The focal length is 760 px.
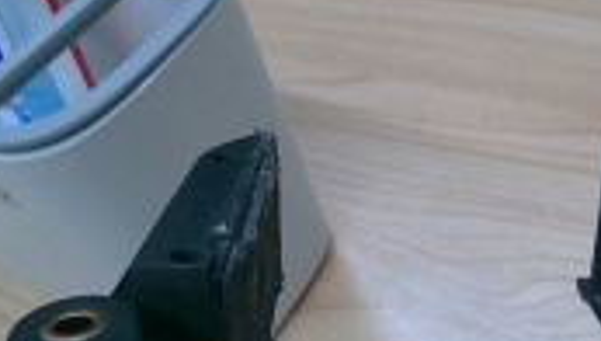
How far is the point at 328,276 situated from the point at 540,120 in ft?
0.321

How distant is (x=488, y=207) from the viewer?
25.6 centimetres

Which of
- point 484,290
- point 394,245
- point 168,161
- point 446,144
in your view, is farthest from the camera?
point 446,144

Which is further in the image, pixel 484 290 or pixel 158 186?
pixel 484 290

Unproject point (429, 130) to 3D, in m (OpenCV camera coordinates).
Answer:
(0.050, -0.015, 0.287)

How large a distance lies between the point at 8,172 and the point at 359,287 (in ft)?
0.403

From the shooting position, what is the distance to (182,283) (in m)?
0.075

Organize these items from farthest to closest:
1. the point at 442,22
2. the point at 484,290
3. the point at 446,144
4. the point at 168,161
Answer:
the point at 442,22, the point at 446,144, the point at 484,290, the point at 168,161

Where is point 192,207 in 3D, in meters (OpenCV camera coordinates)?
(-0.012, 0.004, 0.088)

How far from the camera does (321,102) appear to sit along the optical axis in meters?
0.316

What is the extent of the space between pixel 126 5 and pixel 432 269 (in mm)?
125

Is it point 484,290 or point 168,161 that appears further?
point 484,290

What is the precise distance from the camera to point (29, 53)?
184 millimetres

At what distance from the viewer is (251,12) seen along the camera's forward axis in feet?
1.223

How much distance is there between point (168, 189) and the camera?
7.30 inches

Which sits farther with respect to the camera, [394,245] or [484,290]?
[394,245]

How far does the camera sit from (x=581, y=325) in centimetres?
21.8

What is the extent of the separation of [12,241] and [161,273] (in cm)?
17.6

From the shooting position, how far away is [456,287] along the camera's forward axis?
0.786 feet

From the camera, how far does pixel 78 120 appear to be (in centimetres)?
16.0

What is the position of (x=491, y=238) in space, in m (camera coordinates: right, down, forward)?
(0.064, 0.023, 0.248)

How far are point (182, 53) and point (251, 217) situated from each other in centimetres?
9.3

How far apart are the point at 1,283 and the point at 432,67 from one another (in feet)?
0.623
